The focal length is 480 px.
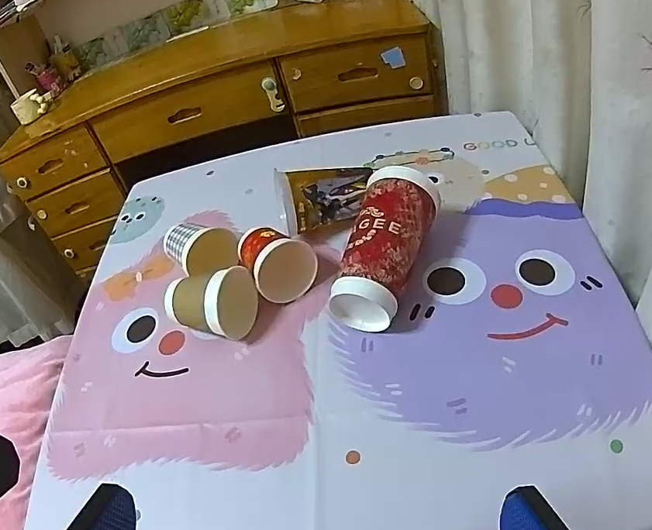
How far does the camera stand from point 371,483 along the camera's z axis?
1.258 ft

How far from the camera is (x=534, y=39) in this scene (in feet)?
1.987

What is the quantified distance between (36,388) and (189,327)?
0.444m

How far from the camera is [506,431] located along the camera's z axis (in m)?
0.391

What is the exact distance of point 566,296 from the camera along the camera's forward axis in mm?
483

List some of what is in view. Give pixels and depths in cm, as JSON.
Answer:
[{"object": "checked cup", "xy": [196, 246], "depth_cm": 57.7}, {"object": "small red cup", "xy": [276, 262], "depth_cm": 53.4}, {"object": "dark patterned cup", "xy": [321, 196], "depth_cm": 58.8}, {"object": "brown cup", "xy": [212, 301], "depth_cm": 49.6}, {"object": "tall red cup", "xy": [379, 246], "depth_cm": 49.2}]

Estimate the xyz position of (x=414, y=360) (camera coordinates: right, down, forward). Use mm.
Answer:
(89, 94, 467)

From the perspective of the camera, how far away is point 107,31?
5.459 feet

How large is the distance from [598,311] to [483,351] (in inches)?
5.70

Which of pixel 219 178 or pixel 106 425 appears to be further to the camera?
pixel 219 178

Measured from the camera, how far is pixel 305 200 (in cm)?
58.4

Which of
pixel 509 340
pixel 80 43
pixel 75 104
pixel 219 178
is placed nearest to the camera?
pixel 509 340

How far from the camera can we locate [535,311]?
478mm

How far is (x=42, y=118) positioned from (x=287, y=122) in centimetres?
91.0

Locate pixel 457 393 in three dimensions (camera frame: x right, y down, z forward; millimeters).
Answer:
(125, 118, 430)

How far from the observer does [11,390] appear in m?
0.744

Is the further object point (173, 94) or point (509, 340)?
point (173, 94)

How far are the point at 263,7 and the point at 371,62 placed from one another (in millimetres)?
736
